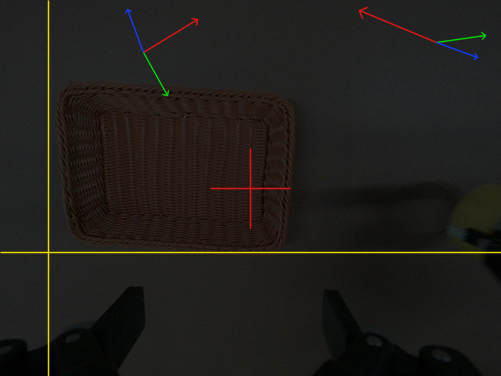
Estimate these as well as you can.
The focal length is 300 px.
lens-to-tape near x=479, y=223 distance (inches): 13.7
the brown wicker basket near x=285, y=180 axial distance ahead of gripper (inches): 11.6
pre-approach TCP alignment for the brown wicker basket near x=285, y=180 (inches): 2.3 right and 2.1 up
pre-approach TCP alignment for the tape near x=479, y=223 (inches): 10.7 right and 0.3 up
